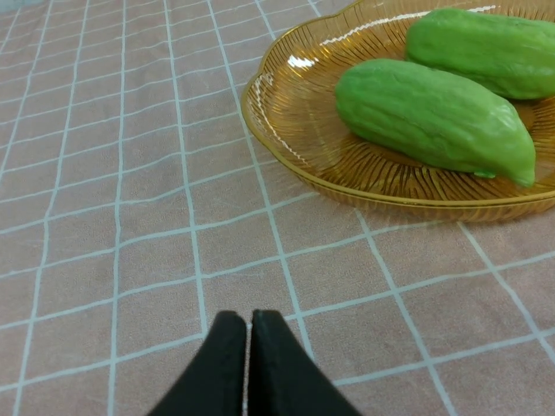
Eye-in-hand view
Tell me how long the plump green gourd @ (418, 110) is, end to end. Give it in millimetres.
The object referred to as the plump green gourd @ (418, 110) is roughly 116 mm long.
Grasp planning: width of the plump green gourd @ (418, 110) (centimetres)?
A grasp on the plump green gourd @ (418, 110) requires a jaw opening of about 5.1 cm.
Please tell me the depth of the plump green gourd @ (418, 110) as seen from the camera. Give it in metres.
The z-distance from the camera to the plump green gourd @ (418, 110) is 0.288 m.
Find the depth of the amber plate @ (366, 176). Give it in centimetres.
In this image, the depth of the amber plate @ (366, 176) is roughly 32.0 cm.
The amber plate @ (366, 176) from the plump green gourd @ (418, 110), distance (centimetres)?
Straight-line distance, the amber plate @ (366, 176) to the plump green gourd @ (418, 110): 5.0 cm.
